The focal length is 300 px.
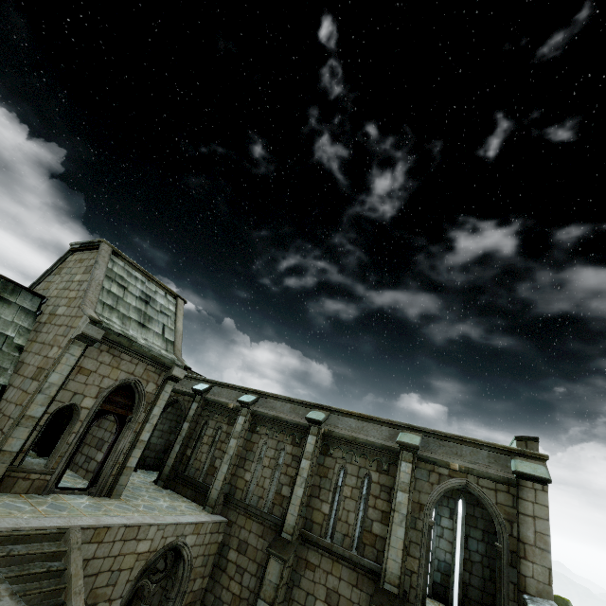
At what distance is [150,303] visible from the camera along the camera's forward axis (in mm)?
13117

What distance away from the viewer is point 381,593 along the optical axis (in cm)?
897

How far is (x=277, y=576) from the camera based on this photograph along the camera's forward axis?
10.1 meters

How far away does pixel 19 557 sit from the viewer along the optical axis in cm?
641

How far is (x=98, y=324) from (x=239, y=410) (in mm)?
7602

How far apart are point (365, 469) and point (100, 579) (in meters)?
8.46

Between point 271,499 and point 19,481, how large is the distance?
813 cm

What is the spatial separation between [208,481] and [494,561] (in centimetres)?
1152

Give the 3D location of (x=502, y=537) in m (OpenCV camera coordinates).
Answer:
(5.75, 6.76, 8.73)

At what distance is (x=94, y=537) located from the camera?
7.95m

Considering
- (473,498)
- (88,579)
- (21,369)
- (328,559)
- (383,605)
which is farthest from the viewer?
(473,498)

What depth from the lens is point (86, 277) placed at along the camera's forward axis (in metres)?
11.2

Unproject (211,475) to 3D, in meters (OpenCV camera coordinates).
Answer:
(-4.14, 7.83, 13.73)

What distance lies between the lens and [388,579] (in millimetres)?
9164

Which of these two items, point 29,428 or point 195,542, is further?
point 195,542

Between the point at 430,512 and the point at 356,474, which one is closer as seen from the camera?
the point at 430,512

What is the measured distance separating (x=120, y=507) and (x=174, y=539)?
2.07 metres

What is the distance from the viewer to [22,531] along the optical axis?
6715 millimetres

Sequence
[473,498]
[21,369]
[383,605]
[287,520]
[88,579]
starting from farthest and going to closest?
[473,498] > [287,520] > [21,369] > [383,605] > [88,579]

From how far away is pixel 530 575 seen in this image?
7938 millimetres

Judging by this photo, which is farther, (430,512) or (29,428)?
(430,512)

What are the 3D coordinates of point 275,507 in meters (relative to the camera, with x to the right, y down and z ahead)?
(-1.10, 8.03, 11.93)

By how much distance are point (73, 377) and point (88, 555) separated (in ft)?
15.6
